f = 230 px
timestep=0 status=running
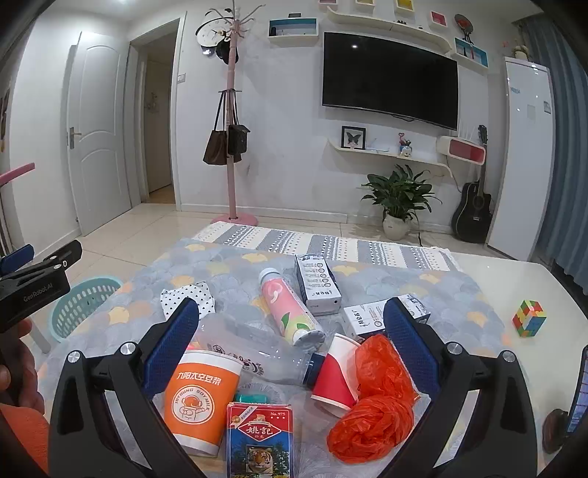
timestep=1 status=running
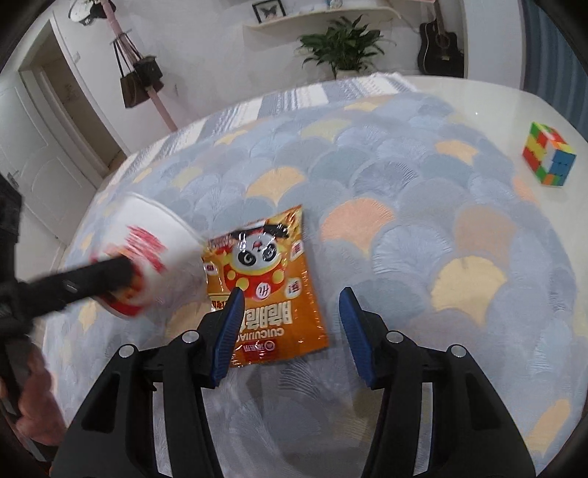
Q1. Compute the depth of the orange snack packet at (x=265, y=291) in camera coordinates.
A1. 14.1 cm.

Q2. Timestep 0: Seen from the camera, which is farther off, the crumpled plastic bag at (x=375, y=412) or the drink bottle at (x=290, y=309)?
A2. Farther: the drink bottle

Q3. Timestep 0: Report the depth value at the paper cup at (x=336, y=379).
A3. That's 18.6 cm.

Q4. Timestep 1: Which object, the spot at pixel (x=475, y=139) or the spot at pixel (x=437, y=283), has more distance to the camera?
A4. The spot at pixel (x=475, y=139).

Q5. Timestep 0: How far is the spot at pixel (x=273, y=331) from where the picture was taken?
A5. The camera is 30.8 cm from the spot at pixel (x=273, y=331).

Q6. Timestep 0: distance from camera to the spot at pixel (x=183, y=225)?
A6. Around 164.8 cm.

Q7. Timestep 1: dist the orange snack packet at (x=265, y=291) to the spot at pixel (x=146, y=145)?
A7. Roughly 202.6 cm in a straight line.

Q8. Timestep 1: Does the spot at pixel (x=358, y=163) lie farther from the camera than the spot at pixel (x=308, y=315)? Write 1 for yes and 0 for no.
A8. 1

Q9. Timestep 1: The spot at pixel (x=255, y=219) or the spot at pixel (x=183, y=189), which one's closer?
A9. The spot at pixel (x=255, y=219), I think.

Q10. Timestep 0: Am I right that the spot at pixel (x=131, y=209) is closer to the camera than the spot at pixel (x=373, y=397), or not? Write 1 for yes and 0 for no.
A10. 0

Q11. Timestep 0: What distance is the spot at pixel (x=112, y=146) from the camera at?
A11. Somewhere near 160.8 cm.

